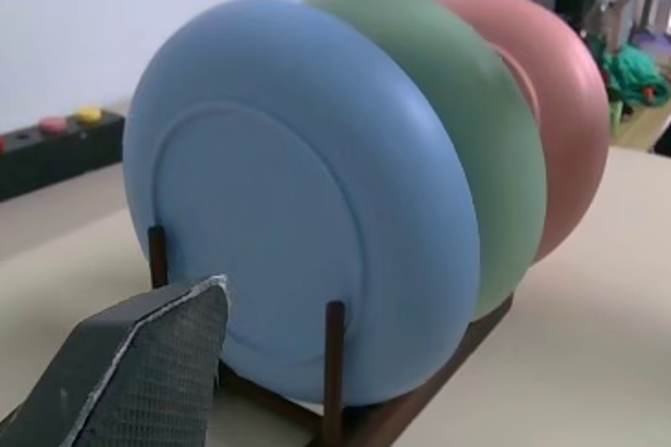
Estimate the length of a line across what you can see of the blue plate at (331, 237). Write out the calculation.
True size ≈ 16.0 cm
Edge pixels: (179, 32), (431, 372)
Apparent size = √((431 − 179)² + (372 − 32)²) = 423 px
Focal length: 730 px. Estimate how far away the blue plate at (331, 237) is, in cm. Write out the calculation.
Depth = focal length × true size / apparent size = 730 × 16.0 / 423 = 27.6 cm
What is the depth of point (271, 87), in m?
0.252
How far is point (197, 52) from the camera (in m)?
0.265
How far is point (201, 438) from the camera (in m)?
0.092
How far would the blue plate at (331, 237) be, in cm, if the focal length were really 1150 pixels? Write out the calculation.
Depth = focal length × true size / apparent size = 1150 × 16.0 / 423 = 43.5 cm
